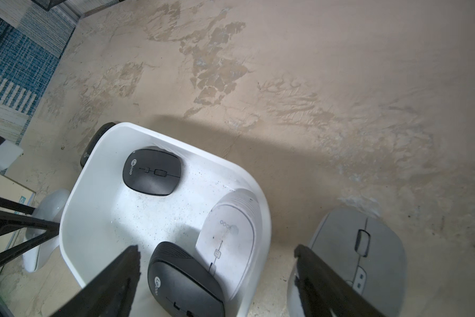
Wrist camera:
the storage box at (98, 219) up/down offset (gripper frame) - 10.5 cm down
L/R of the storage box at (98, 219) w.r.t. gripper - left
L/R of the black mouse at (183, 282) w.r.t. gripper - left
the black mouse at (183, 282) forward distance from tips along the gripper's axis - 3.7 cm
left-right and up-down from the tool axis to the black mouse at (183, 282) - 3.2 cm left, then 8.5 cm down
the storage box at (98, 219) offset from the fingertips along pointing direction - 13.1 cm
